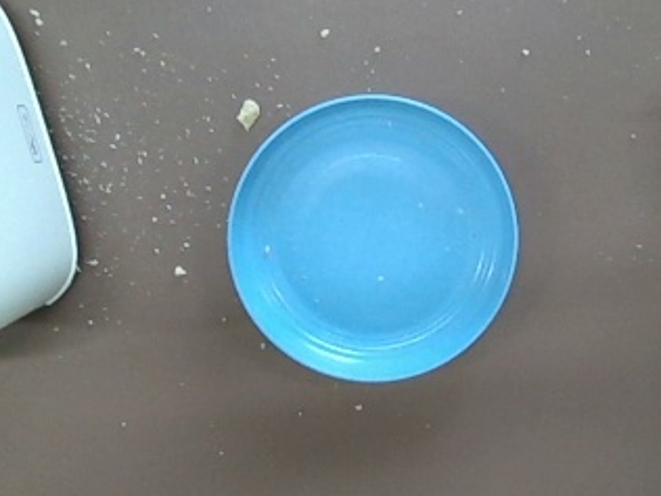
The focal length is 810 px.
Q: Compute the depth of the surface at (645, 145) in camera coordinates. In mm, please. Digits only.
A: 556
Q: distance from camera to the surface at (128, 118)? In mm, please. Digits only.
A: 568
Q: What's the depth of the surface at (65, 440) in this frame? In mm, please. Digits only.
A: 609
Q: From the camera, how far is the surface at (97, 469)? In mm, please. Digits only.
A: 612
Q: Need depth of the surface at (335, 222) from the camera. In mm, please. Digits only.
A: 568
